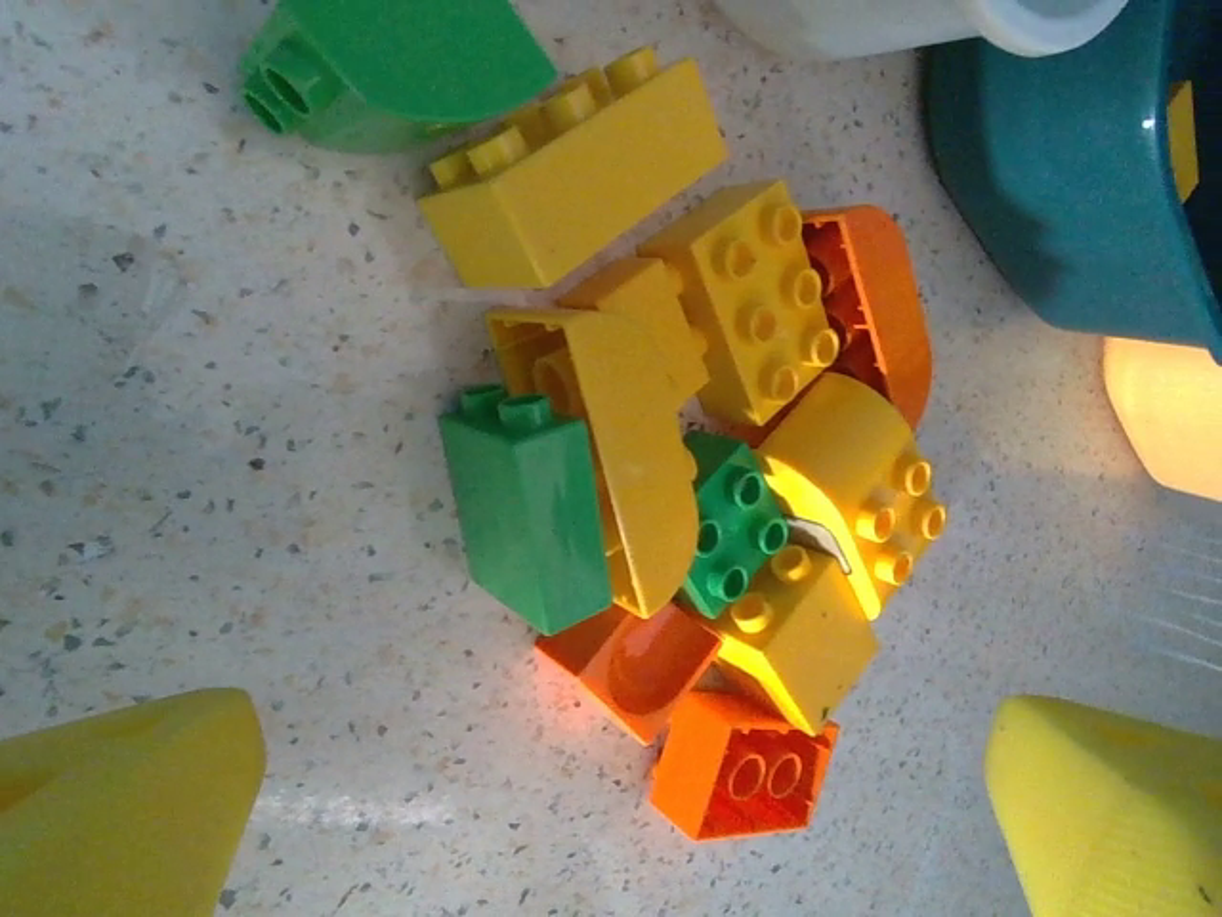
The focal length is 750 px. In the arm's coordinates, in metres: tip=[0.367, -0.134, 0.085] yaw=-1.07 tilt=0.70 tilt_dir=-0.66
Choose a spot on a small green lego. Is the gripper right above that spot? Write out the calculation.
Small green lego: at (745, 530)
Going straight down, the gripper lands at: (399, 566)
Offset right in the picture ≈ 0.078 m
Offset up in the picture ≈ -0.002 m
Picture right, in the arm's axes = (cos(yaw), sin(yaw)) = (cos(-1.07), sin(-1.07)) = (0.480, -0.877)
Picture up, in the arm's axes = (-sin(yaw), cos(yaw)) = (0.877, 0.480)
Move = offset right · picture right + offset up · picture up = 0.078 · (0.480, -0.877) + (-0.002) · (0.877, 0.480) = (0.036, -0.069) m
New position = tip + move = (0.367, -0.134) + (0.036, -0.069) = (0.403, -0.203) m
Length of the move = √(0.036² + (-0.069)²) = 0.078 m
Lined up (within 0.02 m)? 0.078 ≥ 0.02, so no
